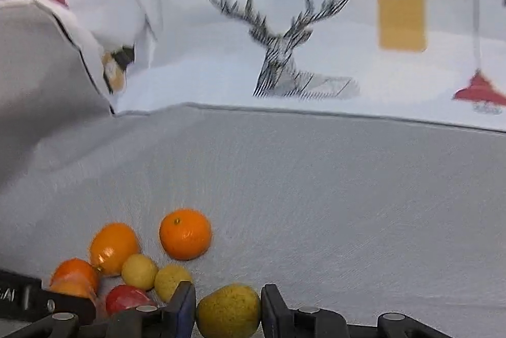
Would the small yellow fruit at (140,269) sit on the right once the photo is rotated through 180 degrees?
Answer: Yes
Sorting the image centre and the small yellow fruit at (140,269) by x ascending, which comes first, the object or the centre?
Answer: The object
